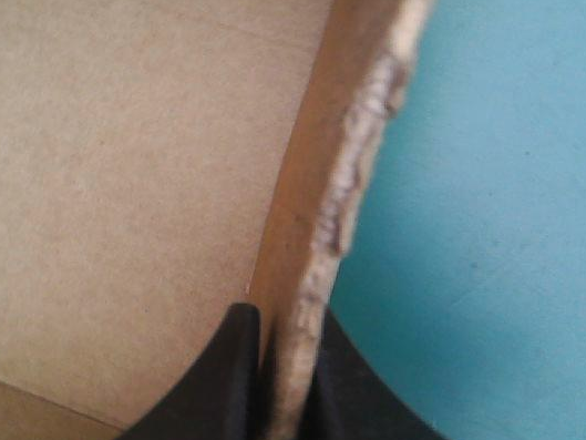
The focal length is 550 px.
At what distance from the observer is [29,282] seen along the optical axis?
0.185 metres

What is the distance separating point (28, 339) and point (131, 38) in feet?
0.352

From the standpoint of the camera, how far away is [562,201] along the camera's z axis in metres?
0.172

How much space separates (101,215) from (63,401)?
0.206 feet

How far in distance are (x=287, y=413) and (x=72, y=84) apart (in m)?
0.140

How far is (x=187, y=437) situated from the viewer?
7.1 cm

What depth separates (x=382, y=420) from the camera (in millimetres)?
77

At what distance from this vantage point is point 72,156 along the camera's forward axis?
18.3 centimetres

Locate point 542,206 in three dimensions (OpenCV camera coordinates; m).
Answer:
(0.077, -0.004, 0.173)

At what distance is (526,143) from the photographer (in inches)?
6.85

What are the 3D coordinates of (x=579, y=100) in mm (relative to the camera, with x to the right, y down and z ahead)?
(88, -37, 172)

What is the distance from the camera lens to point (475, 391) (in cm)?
17.6

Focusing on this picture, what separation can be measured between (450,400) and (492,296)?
0.116 ft

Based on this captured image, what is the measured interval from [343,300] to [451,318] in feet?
0.111

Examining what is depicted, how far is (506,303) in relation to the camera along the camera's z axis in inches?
6.87

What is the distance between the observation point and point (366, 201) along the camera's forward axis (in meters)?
0.182

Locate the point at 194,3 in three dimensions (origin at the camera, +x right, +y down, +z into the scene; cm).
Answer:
(-3.3, -7.2, 17.9)

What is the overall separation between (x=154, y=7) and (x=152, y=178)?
0.058 meters
